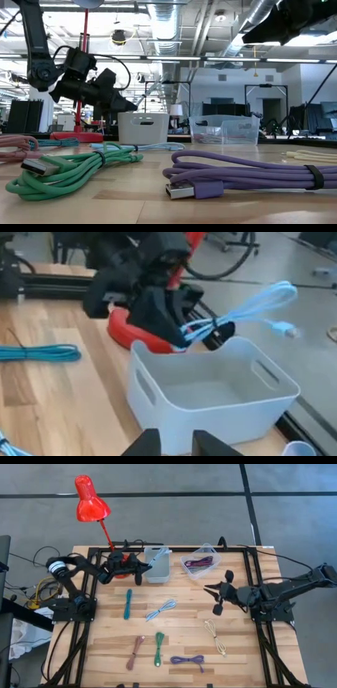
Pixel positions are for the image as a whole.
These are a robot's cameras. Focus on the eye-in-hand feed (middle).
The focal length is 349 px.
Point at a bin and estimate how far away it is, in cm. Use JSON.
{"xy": [212, 393], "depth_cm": 52.5}
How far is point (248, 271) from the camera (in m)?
4.478
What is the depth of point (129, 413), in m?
0.455
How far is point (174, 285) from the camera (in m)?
0.474
